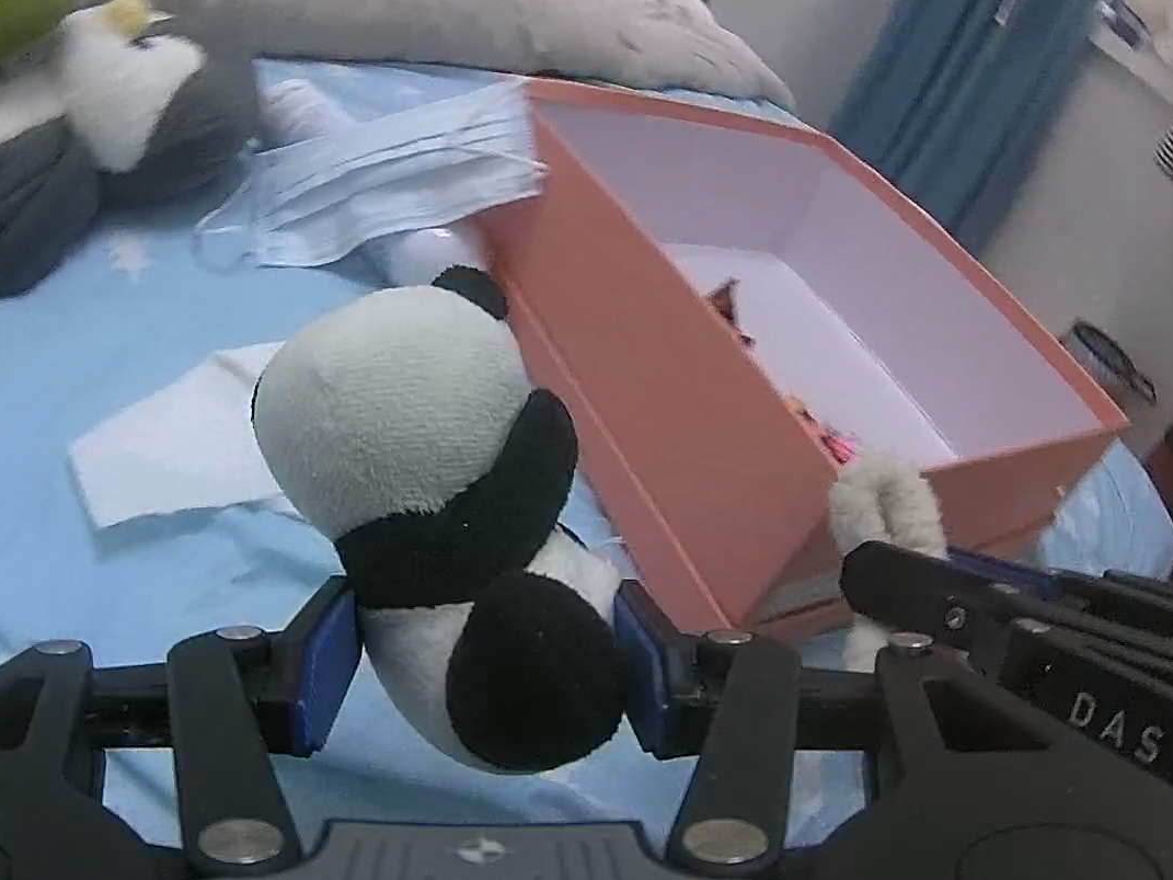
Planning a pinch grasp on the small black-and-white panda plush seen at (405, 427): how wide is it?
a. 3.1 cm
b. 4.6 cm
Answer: b
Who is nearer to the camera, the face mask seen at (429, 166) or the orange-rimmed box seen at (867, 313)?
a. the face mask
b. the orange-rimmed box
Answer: a
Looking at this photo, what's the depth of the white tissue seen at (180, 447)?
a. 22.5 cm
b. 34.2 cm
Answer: b
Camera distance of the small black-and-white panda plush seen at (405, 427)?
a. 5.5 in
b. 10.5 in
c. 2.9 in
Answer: a
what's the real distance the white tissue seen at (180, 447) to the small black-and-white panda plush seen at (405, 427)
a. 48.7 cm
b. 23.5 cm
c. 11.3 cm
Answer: b
